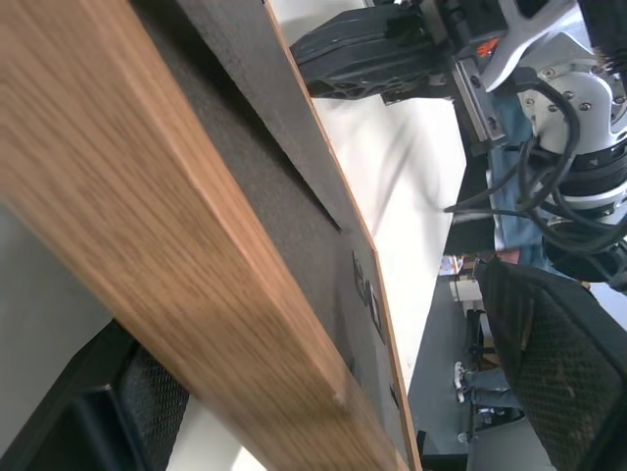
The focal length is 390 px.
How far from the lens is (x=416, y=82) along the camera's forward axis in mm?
175

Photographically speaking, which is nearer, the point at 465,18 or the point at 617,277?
the point at 465,18

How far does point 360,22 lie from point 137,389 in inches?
6.12

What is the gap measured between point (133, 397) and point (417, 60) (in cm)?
15.9

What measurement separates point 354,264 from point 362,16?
0.10 m

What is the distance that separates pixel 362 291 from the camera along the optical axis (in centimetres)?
12.8

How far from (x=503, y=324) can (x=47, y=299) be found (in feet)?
0.33

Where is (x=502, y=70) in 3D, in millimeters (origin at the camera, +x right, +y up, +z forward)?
(84, 75, 170)

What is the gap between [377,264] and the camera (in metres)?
0.19

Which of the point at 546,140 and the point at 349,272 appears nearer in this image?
the point at 349,272

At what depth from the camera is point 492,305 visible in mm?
92

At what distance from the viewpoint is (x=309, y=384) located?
6.0 centimetres

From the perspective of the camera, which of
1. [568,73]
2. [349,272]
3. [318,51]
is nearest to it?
[349,272]

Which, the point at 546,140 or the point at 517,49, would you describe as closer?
the point at 517,49

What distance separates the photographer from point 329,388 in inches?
2.38

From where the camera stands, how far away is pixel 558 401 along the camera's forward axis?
0.07 meters

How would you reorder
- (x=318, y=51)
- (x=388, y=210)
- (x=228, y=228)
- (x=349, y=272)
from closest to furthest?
(x=228, y=228)
(x=349, y=272)
(x=318, y=51)
(x=388, y=210)

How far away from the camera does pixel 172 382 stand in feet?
0.24

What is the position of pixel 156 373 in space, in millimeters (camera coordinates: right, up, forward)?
(-28, -24, 69)

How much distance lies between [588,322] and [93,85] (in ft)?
0.27

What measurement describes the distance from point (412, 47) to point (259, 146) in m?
0.12

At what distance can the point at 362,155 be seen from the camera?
0.872 ft

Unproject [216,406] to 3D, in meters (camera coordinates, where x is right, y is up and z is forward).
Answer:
(-0.016, -0.027, 0.063)
